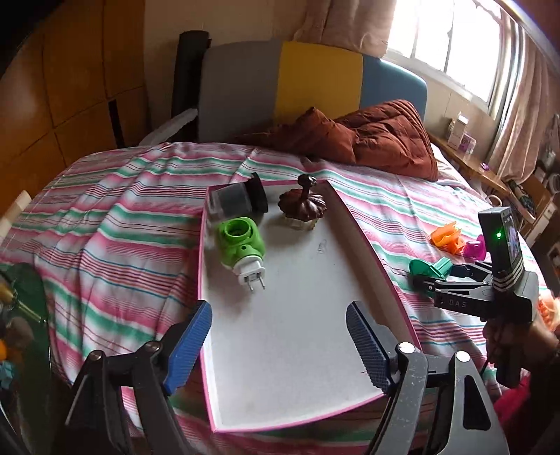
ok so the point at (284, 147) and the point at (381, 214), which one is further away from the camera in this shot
point at (284, 147)
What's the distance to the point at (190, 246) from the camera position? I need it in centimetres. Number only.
25.9
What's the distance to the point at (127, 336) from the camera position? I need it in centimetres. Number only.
16.7
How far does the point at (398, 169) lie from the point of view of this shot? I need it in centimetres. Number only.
45.1
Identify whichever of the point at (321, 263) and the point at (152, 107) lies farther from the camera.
point at (152, 107)
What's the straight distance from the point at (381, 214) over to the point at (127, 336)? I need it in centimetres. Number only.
40.3
